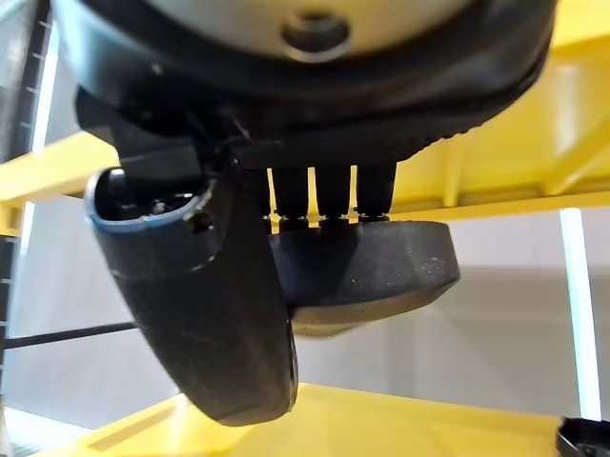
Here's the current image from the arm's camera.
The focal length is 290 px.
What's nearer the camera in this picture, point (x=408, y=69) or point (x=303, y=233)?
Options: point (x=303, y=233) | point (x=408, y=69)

point (x=408, y=69)

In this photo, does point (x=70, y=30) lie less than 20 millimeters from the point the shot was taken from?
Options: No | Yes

No

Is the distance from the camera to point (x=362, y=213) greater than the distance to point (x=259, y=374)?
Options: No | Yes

Yes

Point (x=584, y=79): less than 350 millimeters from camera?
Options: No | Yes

Yes

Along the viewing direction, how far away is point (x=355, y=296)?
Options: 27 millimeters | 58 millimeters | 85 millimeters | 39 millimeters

85 millimeters

